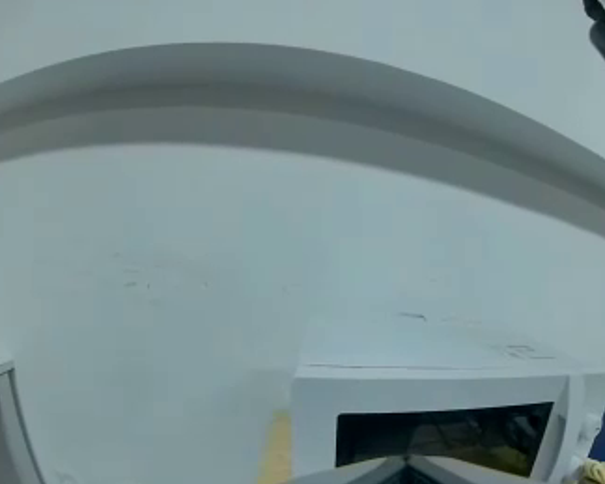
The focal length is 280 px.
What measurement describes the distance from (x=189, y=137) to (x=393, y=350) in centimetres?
66.3

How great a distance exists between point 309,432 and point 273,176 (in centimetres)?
56.1

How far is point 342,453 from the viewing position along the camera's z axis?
221 millimetres

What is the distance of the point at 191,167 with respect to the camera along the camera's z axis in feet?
2.28

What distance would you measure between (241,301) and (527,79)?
83.2 centimetres

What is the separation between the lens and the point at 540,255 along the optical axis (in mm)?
621

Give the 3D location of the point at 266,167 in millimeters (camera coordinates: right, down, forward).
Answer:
(-85, -169, 683)

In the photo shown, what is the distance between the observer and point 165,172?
69.8 cm

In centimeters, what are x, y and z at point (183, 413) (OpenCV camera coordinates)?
(-32.7, 40.4, 64.1)

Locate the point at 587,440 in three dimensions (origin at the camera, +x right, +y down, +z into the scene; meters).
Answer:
(0.366, 0.248, 0.180)

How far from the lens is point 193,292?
0.67 m

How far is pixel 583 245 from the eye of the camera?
614mm

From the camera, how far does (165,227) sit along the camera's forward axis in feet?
2.25

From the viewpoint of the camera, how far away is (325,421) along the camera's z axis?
0.728 feet

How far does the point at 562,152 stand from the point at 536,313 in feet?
1.54

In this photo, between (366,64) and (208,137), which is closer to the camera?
(366,64)

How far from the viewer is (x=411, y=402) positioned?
217mm

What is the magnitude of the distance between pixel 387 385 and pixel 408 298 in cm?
45.1

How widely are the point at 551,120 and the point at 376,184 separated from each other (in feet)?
1.47

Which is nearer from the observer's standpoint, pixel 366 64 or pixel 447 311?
pixel 366 64

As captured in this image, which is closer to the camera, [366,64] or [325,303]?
[366,64]
